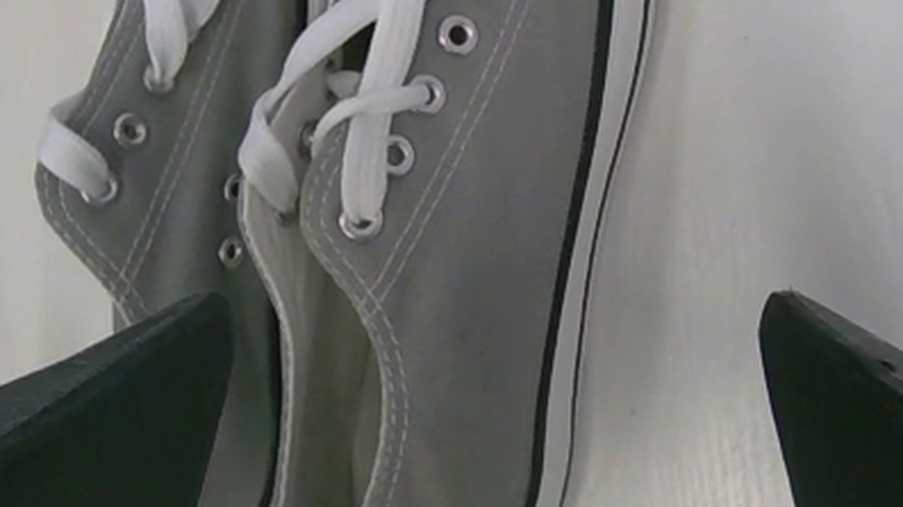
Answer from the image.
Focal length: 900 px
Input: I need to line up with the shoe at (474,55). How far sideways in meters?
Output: Left 0.006 metres
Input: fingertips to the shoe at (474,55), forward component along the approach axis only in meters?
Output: About 0.077 metres
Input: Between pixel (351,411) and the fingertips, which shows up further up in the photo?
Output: The fingertips
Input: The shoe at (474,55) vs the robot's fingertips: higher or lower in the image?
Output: Higher
